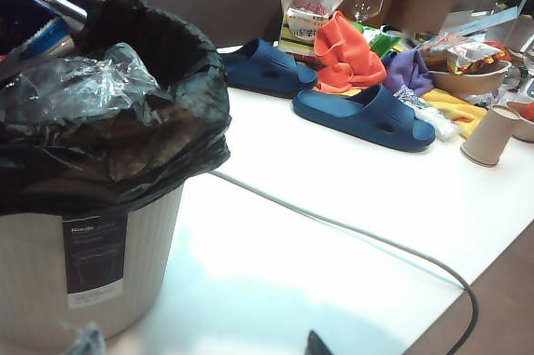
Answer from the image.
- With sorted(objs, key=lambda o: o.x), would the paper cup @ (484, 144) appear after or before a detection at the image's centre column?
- after
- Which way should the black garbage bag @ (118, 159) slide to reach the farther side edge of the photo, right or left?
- right
